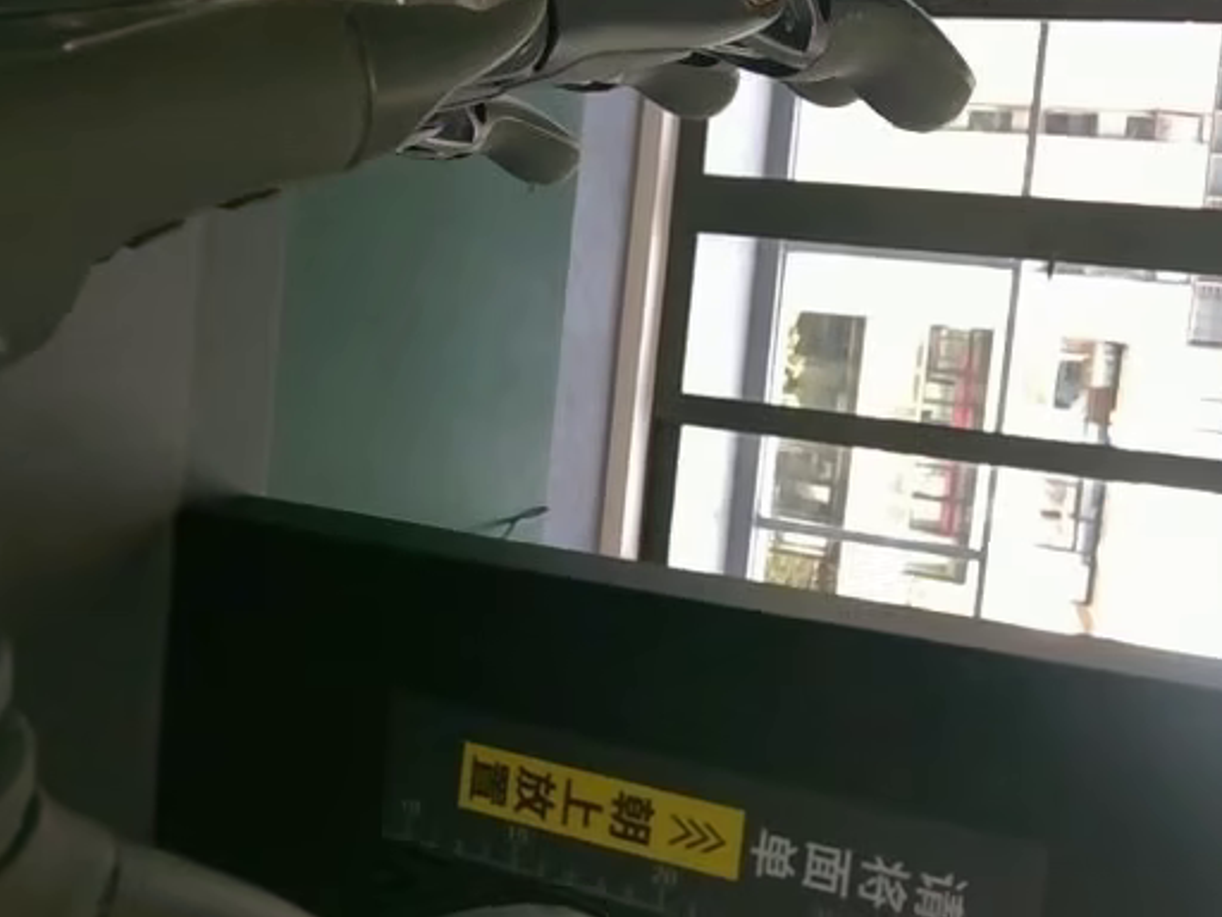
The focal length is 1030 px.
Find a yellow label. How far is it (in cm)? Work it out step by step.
Pixel: (585, 805)
Opposite edges: (461, 774), (741, 846)
Apparent span = sqrt((741 - 461)^2 + (846 - 774)^2) = 289 px
Physical span: about 9.1 cm
Depth = focal length * physical span / apparent span = 1030 * 9.1 / 289 = 32.4 cm
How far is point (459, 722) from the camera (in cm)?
32.3
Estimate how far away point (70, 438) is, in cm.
31.6
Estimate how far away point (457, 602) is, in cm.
32.4
